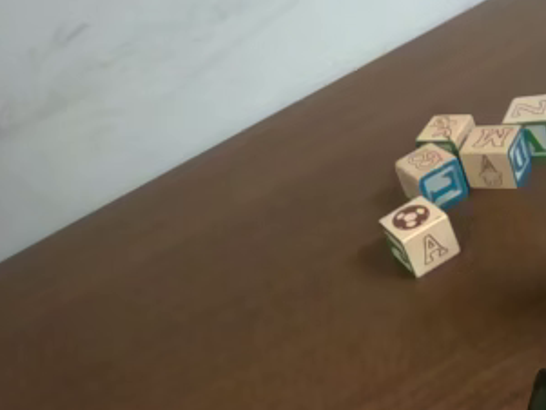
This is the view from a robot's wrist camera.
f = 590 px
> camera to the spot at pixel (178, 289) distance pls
450mm
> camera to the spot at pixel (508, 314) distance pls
305mm
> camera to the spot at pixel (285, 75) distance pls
623mm
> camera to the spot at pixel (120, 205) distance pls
621mm
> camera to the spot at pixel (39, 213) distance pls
630mm
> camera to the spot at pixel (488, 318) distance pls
309mm
